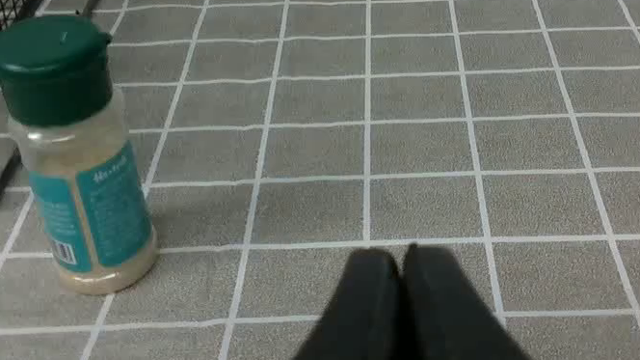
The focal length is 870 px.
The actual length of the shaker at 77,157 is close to eleven centimetres.
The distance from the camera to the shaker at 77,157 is thirty centimetres.
